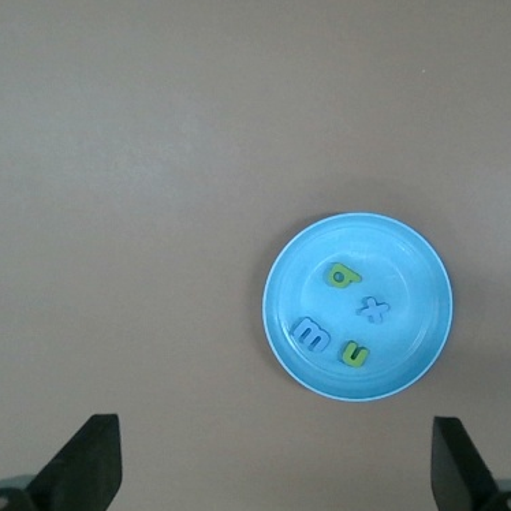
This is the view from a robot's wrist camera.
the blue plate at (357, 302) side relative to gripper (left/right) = Right.
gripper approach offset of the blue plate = 40.7cm.
